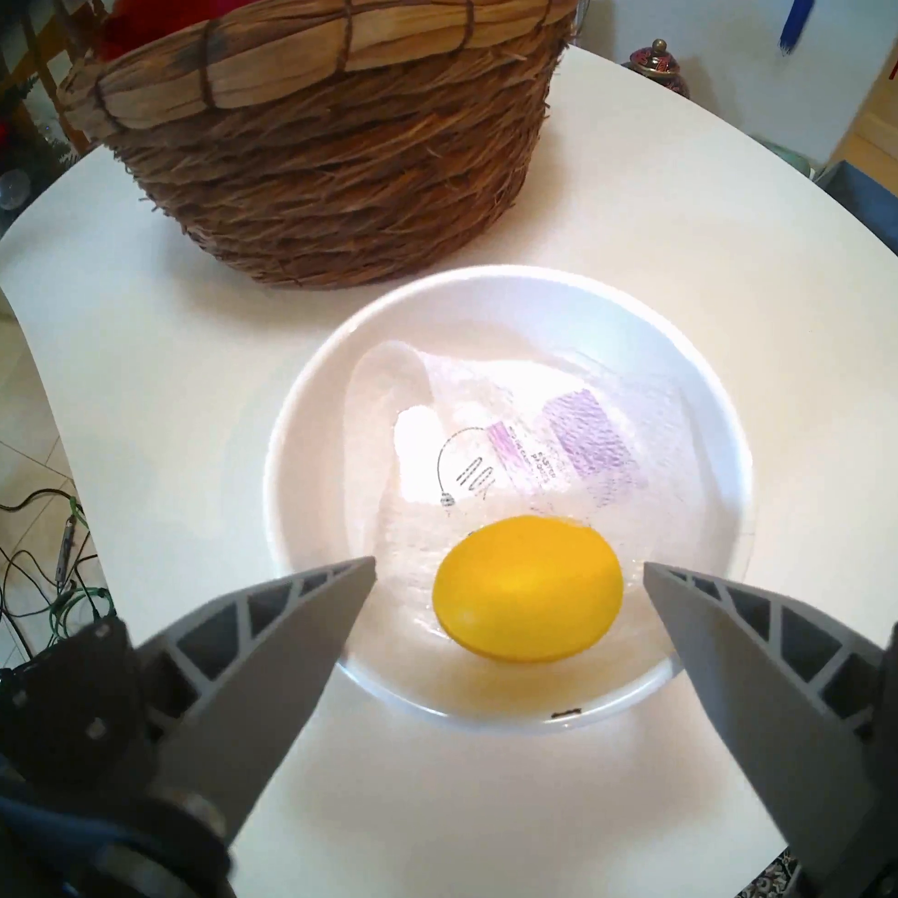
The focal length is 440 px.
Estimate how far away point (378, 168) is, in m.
0.15
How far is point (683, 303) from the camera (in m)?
0.21
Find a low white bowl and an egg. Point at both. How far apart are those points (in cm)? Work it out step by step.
Low white bowl: at (490, 310), depth ≈ 15.7 cm
Egg: at (531, 590), depth ≈ 10.5 cm
Difference across the image ≈ 8.4 cm
Depth difference = 15.7 - 10.5 = 5.2 cm
Total distance = sqrt(difference across the image^2 + depth difference^2) = sqrt(8.4^2 + 5.2^2) = 9.9 cm
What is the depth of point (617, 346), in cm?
15.4
